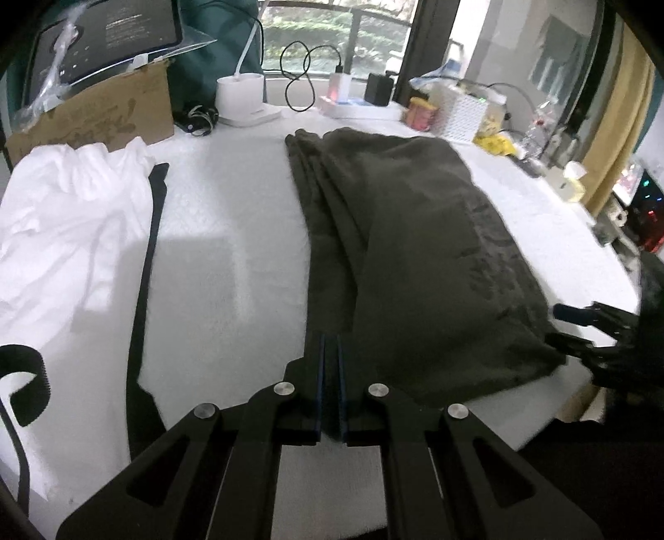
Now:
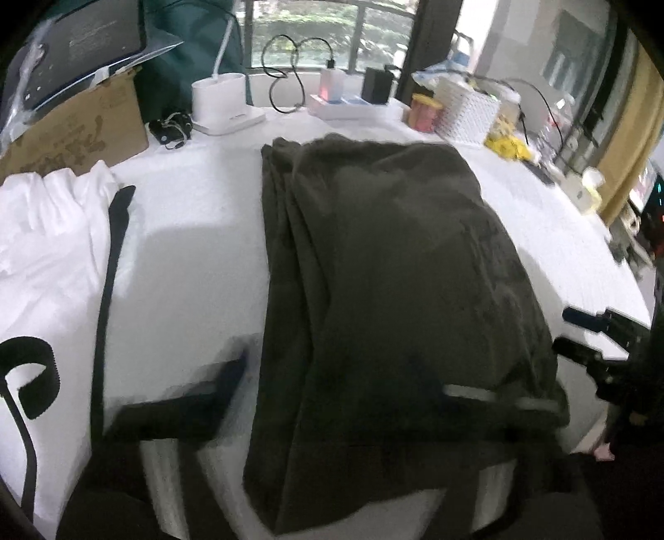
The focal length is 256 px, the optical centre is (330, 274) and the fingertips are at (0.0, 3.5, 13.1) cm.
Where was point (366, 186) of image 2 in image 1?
[381, 167]
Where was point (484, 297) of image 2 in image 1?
[481, 250]
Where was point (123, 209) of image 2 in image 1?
[161, 180]
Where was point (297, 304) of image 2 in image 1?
[334, 252]
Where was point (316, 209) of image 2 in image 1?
[347, 180]
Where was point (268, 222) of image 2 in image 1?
[301, 193]
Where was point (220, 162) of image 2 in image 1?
[246, 148]
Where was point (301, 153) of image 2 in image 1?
[328, 139]
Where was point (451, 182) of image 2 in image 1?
[447, 168]
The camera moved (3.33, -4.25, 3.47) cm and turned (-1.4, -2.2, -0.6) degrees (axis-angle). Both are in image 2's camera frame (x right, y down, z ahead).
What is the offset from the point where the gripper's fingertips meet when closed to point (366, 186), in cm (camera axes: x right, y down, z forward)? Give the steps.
Match in image 1: (381, 167)
Lens distortion: too large to triangulate
Depth by eye ≈ 20.8 cm
Right of the camera ≈ 3.1 cm
Down from the camera ≈ -7.5 cm
Offset = (right, down, depth) − fingertips = (3.1, -7.5, 20.8) − (0.0, 3.5, 13.1) = (3.1, -11.0, 7.7) cm
Between the fingers? no
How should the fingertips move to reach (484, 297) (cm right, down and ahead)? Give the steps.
Match in image 1: (481, 250)
Lens distortion: too large to triangulate
Depth by eye ≈ 16.6 cm
Right of the camera ≈ 11.5 cm
Down from the camera ≈ 1.7 cm
Offset = (right, down, depth) − fingertips = (11.5, 1.7, 16.6) − (0.0, 3.5, 13.1) = (11.5, -1.8, 3.5) cm
Between the fingers? no
